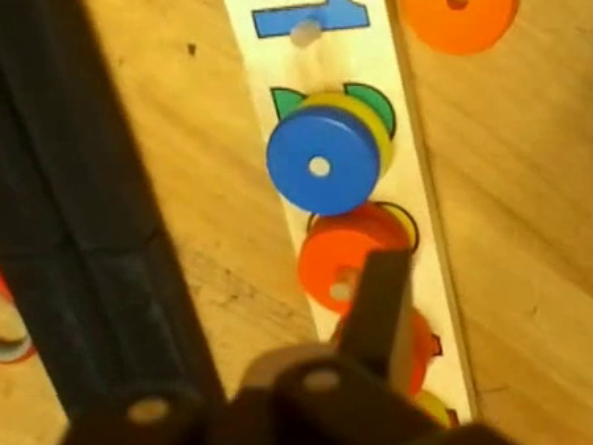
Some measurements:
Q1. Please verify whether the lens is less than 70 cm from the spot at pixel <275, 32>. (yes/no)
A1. yes

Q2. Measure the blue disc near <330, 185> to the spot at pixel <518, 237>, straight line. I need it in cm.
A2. 7

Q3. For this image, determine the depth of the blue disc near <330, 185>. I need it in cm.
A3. 32

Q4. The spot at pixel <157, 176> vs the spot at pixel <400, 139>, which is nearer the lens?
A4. spot at pixel <400, 139>

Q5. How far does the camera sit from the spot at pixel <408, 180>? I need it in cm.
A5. 33

